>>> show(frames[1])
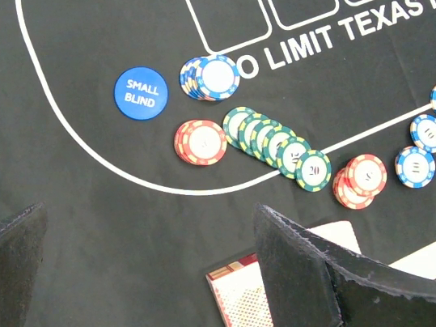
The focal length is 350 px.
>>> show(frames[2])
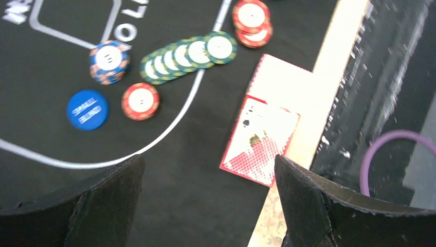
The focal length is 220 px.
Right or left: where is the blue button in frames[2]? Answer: Left.
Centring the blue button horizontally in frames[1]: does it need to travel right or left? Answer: Right.
